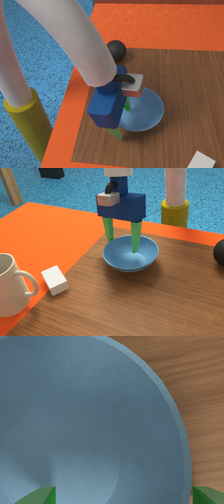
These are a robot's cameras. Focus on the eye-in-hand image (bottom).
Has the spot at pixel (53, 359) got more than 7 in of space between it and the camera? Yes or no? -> No
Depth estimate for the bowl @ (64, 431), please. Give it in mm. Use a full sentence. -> The bowl @ (64, 431) is at a depth of 149 mm.
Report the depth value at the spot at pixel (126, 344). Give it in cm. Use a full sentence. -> The spot at pixel (126, 344) lies at roughly 15.6 cm from the camera.
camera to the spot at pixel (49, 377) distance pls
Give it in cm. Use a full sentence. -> In this image, the depth of the spot at pixel (49, 377) is roughly 14.4 cm.
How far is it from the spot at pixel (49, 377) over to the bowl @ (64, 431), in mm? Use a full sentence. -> Between the spot at pixel (49, 377) and the bowl @ (64, 431), the distance is 32 mm.
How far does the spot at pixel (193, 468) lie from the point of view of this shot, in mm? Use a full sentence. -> In this image, the depth of the spot at pixel (193, 468) is roughly 144 mm.
